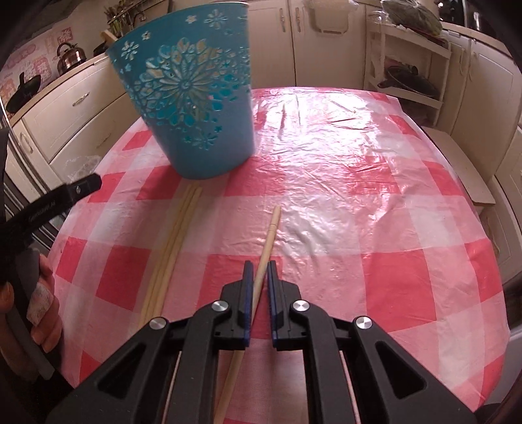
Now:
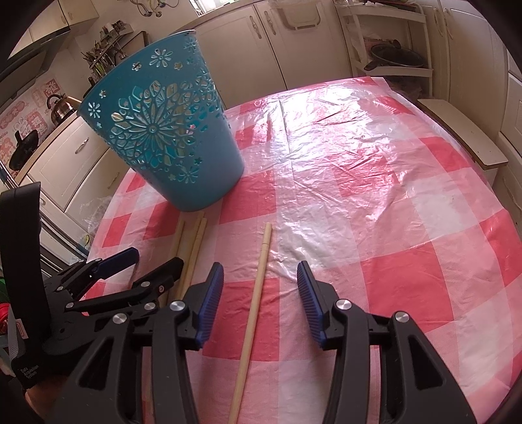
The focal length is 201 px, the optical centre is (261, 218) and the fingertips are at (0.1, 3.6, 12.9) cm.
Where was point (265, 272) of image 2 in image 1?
[271, 250]
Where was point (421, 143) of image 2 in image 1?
[423, 165]
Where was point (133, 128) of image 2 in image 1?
[165, 79]
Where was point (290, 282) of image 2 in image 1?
[293, 263]
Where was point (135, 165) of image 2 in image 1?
[151, 118]
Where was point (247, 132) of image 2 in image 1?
[260, 116]
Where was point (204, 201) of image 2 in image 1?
[210, 171]
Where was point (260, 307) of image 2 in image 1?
[261, 283]
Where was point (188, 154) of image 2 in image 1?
[211, 119]
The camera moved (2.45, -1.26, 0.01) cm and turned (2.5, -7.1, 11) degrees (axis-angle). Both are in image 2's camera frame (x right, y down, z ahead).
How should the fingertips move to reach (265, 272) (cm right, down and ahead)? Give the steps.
In image 1: (271, 250)
Lens distortion: small
With the camera's turn undone = (271, 250) rotated by (-2.5, 7.1, -11) degrees = (303, 255)
Parallax in x = 303 - 265 = 38 px
Pixels from centre = 303 - 261 = 42 px
Depth = (focal length * move right - pixels from centre * move ahead) / parallax = (201 * 2.45 - 42 * 0.01) / 38 = (492.45 - 0.42) / 38 = 492.03 / 38 = 12.9 cm
Right of the camera = (x - centre x) * depth / focal length = (265 - 261) * 12.9 / 201 = 0.3 cm
Down from the camera = (y - centre y) * depth / focal length = (272 - 218) * 12.9 / 201 = 3.5 cm
From the fingertips = (right, down, depth) - fingertips = (0.3, 3.5, 12.9) - (0.1, 3.6, 12.9) = (0.2, -0.1, 0.0) cm
If I closed now, would that point be between the fingertips? yes
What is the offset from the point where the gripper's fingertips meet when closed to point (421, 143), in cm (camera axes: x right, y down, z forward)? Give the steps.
In image 1: (423, 165)
Lens distortion: too large to triangulate
Depth: about 14.8 cm
Right of the camera: about 16.6 cm
Down from the camera: about -7.7 cm
From the fingertips = (right, down, depth) - fingertips = (16.6, -7.7, 14.8) - (0.1, 3.6, 12.9) = (16.5, -11.3, 1.9) cm
If I closed now, would that point be between the fingertips? no
